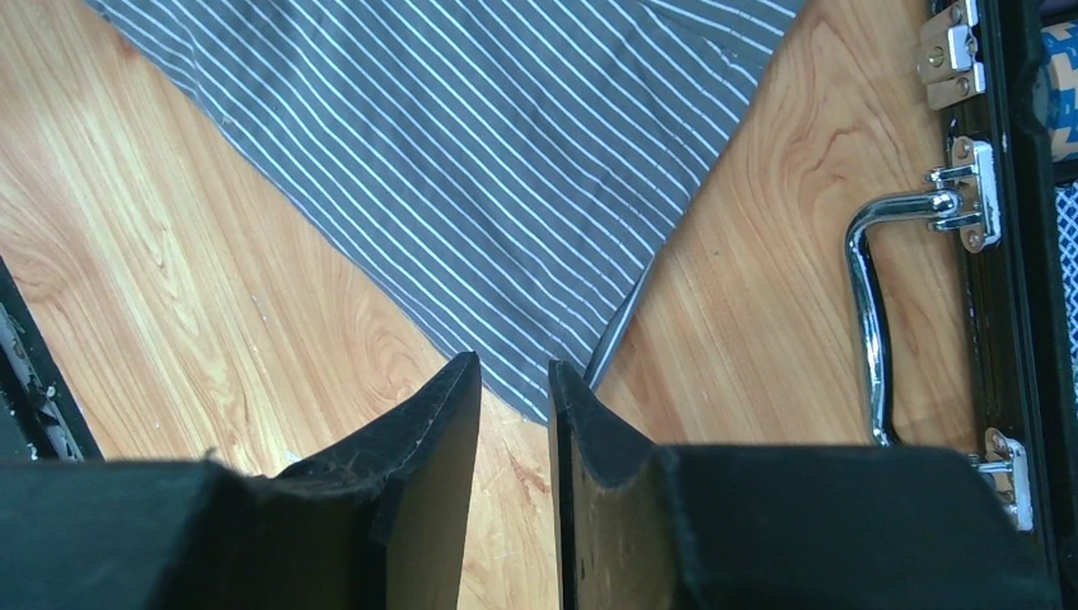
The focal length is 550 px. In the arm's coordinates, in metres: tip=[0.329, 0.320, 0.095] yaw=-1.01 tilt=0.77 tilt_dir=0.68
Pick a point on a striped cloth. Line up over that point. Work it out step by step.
Striped cloth: at (488, 136)
Where the gripper would land: (543, 325)
Error right in the picture ≈ -0.021 m
Error up in the picture ≈ 0.076 m
Picture right, in the arm's axes = (cos(yaw), sin(yaw)) = (cos(-1.01), sin(-1.01)) = (0.532, -0.847)
Picture up, in the arm's axes = (-sin(yaw), cos(yaw)) = (0.847, 0.532)
Move = error right × picture right + error up × picture up = -0.021 × (0.532, -0.847) + 0.076 × (0.847, 0.532) = (0.053, 0.058) m
Goal = tip + move = (0.329, 0.320) + (0.053, 0.058) = (0.382, 0.378) m
Distance to move = √(0.053² + 0.058²) = 0.079 m
Lined up before moving (within 0.02 m)? 0.079 ≥ 0.02, so no
